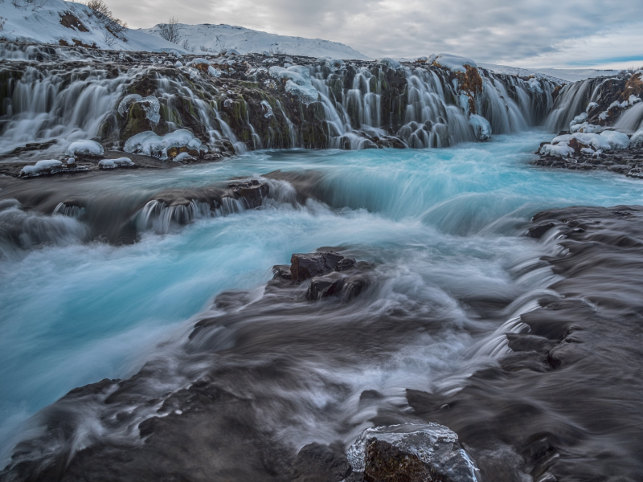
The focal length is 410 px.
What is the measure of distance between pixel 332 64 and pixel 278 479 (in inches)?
716

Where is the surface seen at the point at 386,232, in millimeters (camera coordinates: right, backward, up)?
(1255, -7810, 164)

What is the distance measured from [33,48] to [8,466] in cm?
2007

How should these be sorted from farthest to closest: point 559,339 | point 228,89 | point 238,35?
1. point 238,35
2. point 228,89
3. point 559,339

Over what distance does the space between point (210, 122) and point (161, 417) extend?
485 inches

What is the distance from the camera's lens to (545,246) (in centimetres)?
611

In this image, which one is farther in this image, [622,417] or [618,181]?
[618,181]

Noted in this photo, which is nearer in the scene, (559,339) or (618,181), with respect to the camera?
(559,339)

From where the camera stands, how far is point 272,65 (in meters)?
18.1

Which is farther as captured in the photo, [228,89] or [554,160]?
[228,89]

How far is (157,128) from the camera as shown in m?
12.8

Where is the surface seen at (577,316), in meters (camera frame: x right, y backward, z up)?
(2.35, -3.58, -0.69)

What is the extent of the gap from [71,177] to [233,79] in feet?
28.8

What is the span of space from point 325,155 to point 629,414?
41.9 ft

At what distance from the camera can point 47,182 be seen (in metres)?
9.26

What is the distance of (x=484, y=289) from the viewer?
4.97 meters

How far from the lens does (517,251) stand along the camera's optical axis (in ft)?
20.3

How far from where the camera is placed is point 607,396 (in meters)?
2.48

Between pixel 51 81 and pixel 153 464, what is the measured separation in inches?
603

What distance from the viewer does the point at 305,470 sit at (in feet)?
7.55

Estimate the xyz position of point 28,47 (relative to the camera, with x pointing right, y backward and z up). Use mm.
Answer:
(-11701, -17660, 7782)

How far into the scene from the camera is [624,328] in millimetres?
3275

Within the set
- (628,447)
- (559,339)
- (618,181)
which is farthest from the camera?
(618,181)
